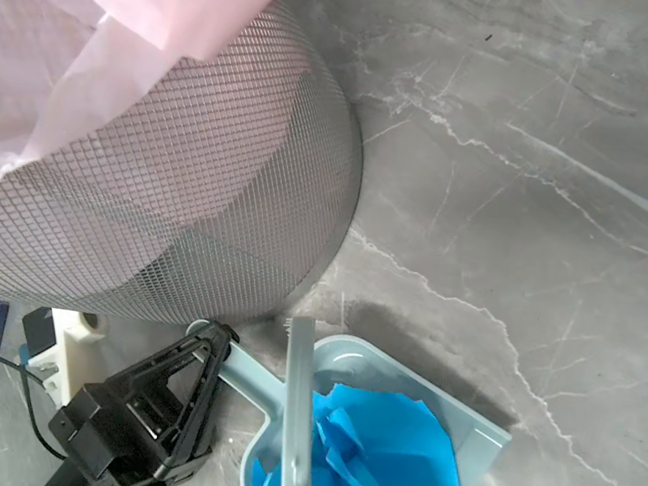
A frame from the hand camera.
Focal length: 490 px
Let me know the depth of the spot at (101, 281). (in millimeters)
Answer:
Estimated at 225mm.
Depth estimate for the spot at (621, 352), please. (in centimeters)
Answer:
25.6cm, roughly.
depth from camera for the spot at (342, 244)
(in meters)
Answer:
Estimated at 0.342m.
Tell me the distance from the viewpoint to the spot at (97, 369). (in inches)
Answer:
Roughly 12.7in.
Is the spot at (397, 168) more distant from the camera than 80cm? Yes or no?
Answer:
No.
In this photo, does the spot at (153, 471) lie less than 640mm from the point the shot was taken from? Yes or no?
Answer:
Yes.
